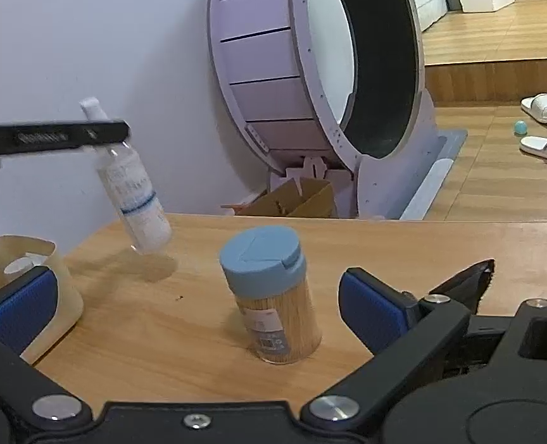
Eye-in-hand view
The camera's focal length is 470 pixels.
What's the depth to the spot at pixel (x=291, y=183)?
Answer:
119.9 centimeters
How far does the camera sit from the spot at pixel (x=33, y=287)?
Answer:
11.1 centimeters
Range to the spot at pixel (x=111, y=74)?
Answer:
107.6 centimeters
